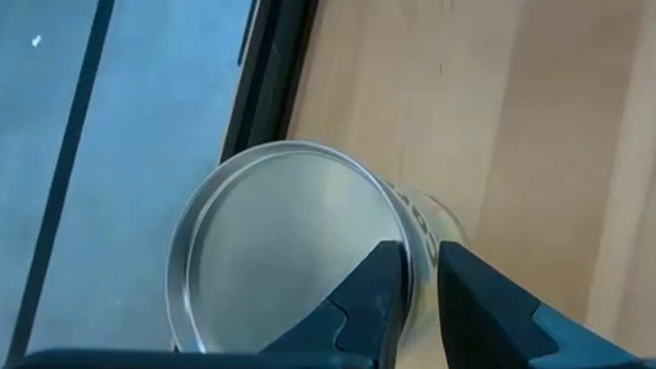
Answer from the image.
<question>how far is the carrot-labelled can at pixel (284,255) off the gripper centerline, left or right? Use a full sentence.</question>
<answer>The off-center distance of the carrot-labelled can at pixel (284,255) from the gripper centerline is 3.3 centimeters to the left.</answer>
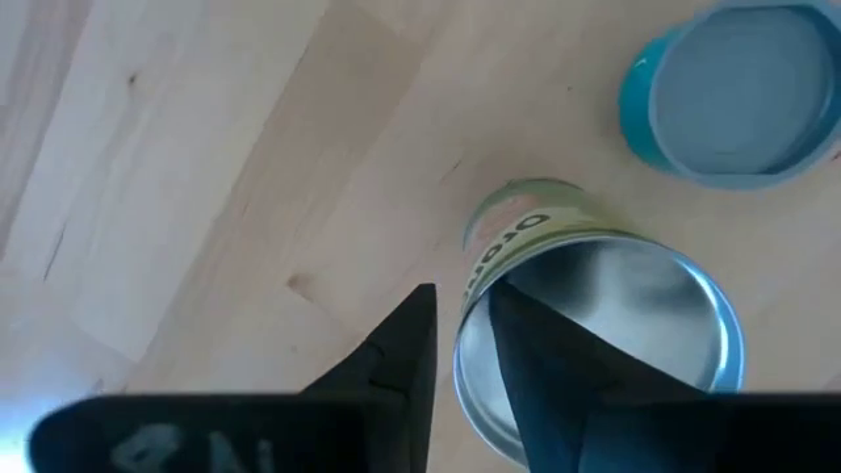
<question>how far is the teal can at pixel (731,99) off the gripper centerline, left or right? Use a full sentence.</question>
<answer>The off-center distance of the teal can at pixel (731,99) from the gripper centerline is 9.6 centimeters to the right.</answer>
